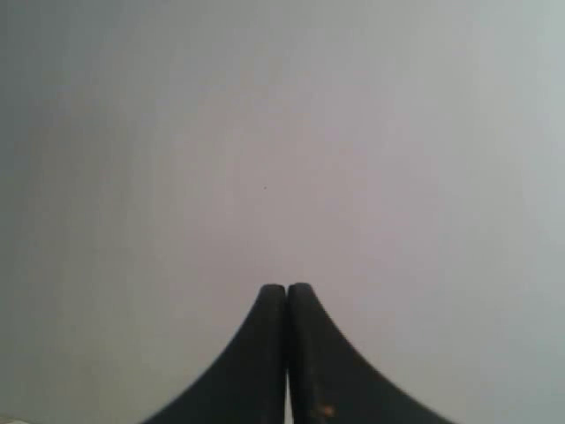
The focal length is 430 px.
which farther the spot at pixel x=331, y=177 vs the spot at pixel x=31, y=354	The spot at pixel x=31, y=354.
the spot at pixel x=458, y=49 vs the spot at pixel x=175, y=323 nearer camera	The spot at pixel x=458, y=49.
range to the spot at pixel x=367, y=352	77.0 centimetres.
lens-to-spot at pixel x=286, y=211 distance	77.3 centimetres.
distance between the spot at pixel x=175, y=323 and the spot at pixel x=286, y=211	30.5 centimetres.
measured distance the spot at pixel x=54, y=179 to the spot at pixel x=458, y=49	75.4 centimetres.
